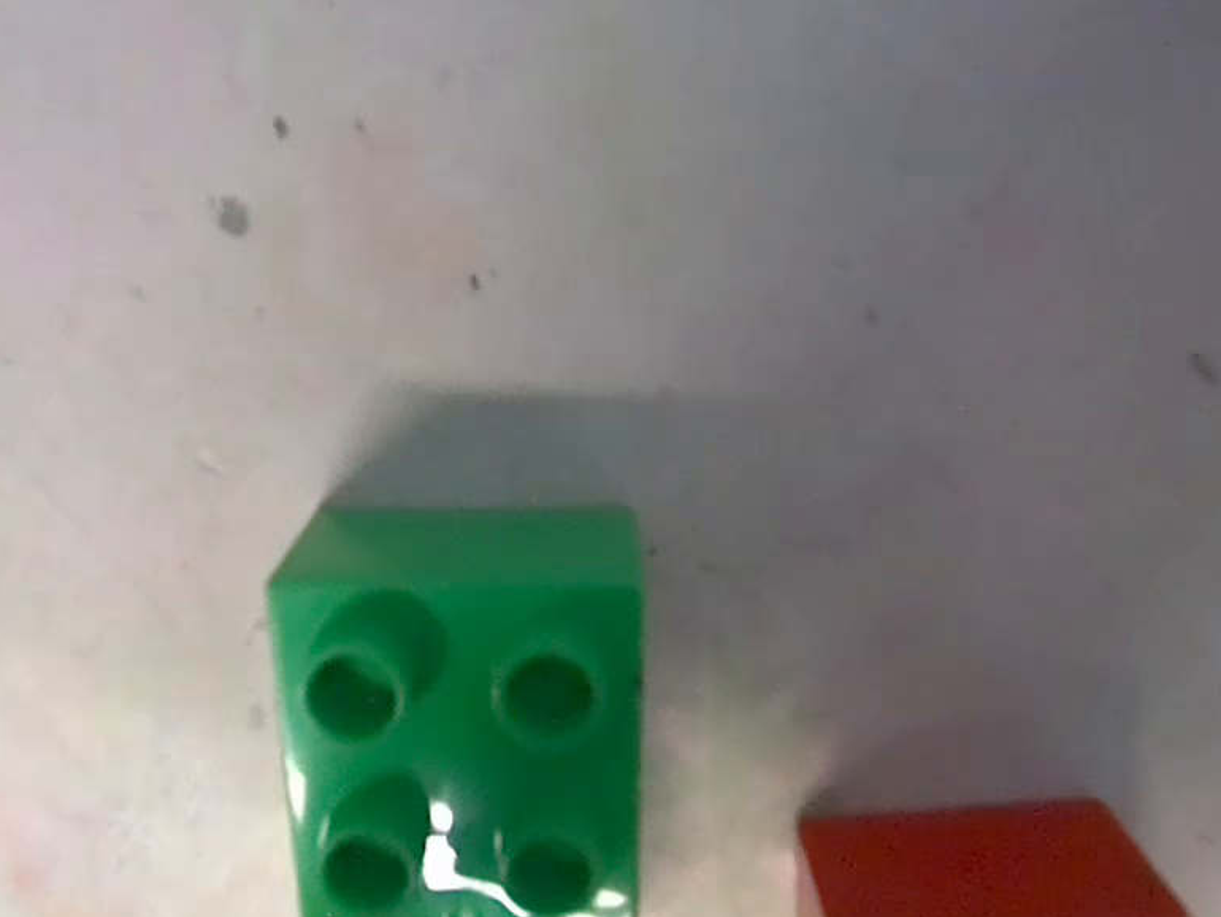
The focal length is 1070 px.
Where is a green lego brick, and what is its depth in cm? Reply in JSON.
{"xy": [460, 627], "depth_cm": 8.8}
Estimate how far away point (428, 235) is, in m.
0.097
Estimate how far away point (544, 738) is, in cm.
8.8
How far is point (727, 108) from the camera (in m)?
0.092
